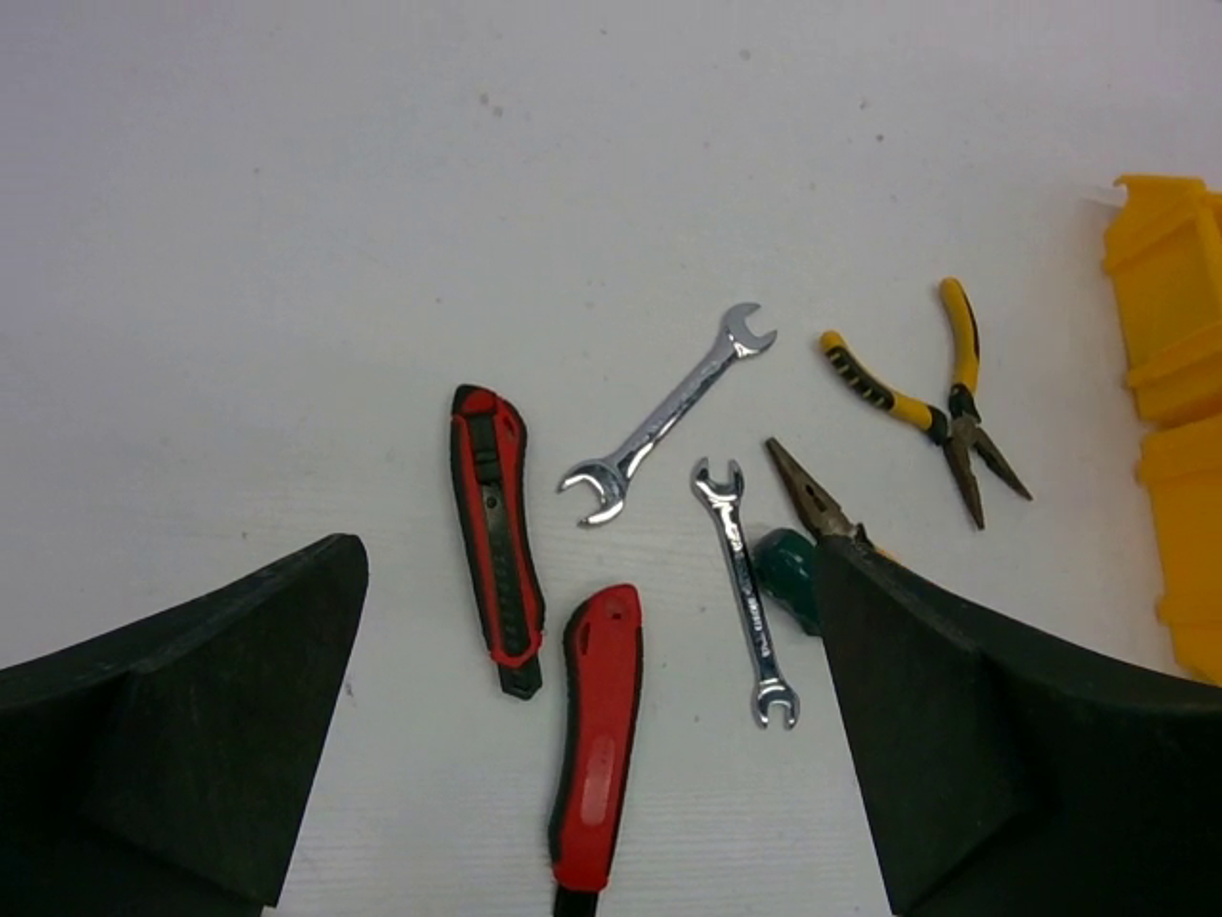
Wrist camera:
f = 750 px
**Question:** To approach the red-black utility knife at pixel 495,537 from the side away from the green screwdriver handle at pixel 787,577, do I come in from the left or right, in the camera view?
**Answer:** left

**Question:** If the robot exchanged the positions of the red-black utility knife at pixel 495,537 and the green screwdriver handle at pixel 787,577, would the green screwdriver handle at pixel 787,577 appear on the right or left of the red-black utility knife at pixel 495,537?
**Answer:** left

